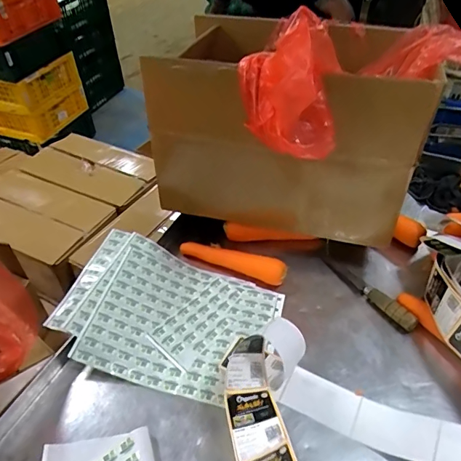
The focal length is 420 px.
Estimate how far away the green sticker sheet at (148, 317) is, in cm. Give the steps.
Edge pixels: (44, 322), (223, 397)
Actual span ≈ 32.0 cm
Apparent span = √((223 − 44)² + (397 − 322)²) = 194 px
Distance from the camera = focal length × actual span / apparent span = 420 × 32.0 / 194 = 69.3 cm
